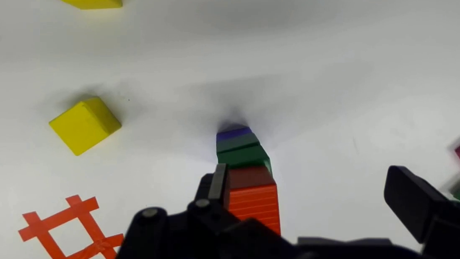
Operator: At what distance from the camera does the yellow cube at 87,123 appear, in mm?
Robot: 339mm.
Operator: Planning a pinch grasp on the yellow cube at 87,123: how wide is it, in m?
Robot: 0.065m.
